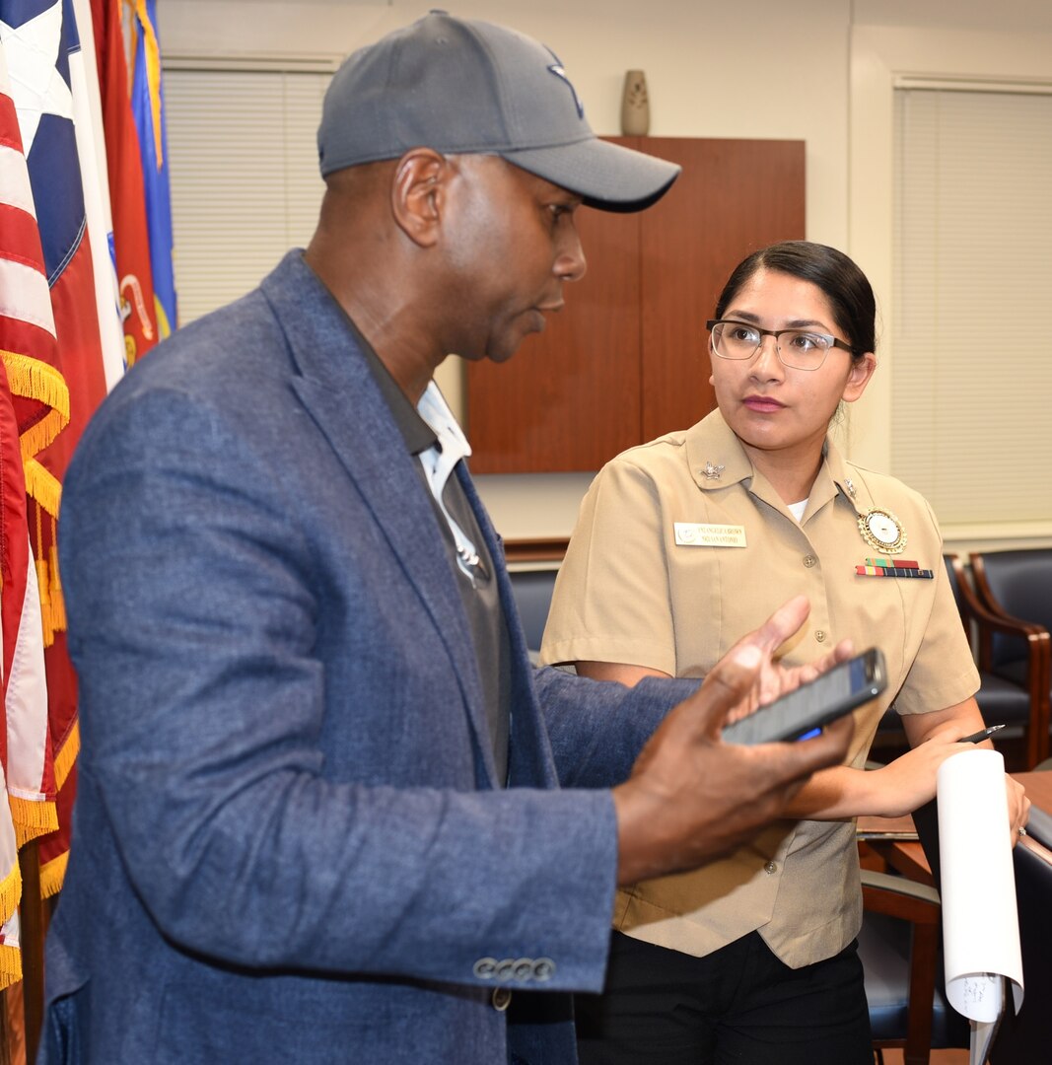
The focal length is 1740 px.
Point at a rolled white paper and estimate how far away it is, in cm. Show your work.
Location: (977, 887)
Endpoints: (969, 752), (986, 1021)
Span in pixels = √((986 − 969)² + (1021 − 752)²) = 270 px
Real span ≈ 22.1 cm
Depth = focal length × real span ÷ span in pixels = 1740 × 22.1 ÷ 270 = 142.4 cm
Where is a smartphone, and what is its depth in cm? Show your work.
Location: (814, 701)
Endpoints: (728, 742), (884, 669)
Span in pixels = √((884 − 728)² + (742 − 669)²) = 172 px
Real span ≈ 11.3 cm
Depth = focal length × real span ÷ span in pixels = 1740 × 11.3 ÷ 172 = 114.3 cm
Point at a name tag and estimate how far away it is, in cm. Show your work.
Location: (708, 534)
Endpoints: (675, 532), (744, 536)
Span in pixels = √((744 − 675)² + (536 − 532)²) = 69 px
Real span ≈ 6.7 cm
Depth = focal length × real span ÷ span in pixels = 1740 × 6.7 ÷ 69 = 169.0 cm
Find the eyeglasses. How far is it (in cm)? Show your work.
Location: (784, 343)
Endpoints: (705, 327), (853, 353)
Span in pixels = √((853 − 705)² + (353 − 327)²) = 150 px
Real span ≈ 15.2 cm
Depth = focal length × real span ÷ span in pixels = 1740 × 15.2 ÷ 150 = 176.3 cm
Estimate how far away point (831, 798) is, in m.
1.537
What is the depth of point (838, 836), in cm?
167.2
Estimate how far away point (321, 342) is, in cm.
118.0
